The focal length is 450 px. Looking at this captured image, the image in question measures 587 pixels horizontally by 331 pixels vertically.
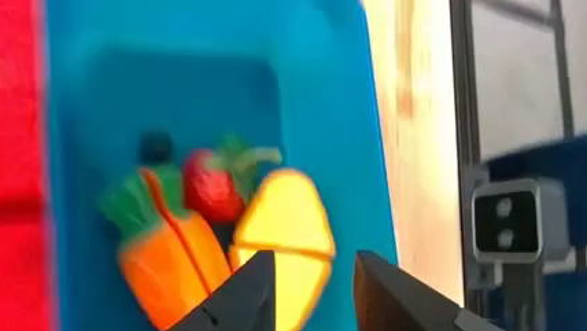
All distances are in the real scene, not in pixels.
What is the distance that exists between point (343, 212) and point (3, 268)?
14.5 centimetres

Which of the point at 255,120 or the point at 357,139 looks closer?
the point at 357,139

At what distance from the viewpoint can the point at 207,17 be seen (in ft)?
0.69

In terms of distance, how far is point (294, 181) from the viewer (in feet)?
0.69

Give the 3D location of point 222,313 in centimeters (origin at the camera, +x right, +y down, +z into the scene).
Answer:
(-1.1, 2.4, 7.0)

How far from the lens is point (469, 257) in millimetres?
288

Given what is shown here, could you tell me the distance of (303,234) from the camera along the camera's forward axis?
0.20 meters

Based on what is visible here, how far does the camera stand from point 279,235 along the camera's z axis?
0.20 meters

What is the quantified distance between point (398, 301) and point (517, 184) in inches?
8.60

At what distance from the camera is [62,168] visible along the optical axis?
0.612 ft

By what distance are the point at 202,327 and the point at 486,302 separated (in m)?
0.27

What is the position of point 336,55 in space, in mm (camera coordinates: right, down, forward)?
(20, -51, 214)

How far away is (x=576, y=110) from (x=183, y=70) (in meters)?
2.16

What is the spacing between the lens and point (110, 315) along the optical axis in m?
0.18

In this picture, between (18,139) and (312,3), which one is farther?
(312,3)

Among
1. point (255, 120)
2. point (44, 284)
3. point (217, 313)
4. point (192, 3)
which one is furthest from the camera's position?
point (255, 120)

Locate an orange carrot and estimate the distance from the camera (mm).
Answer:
(169, 264), 166 mm

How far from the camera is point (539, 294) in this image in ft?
0.85
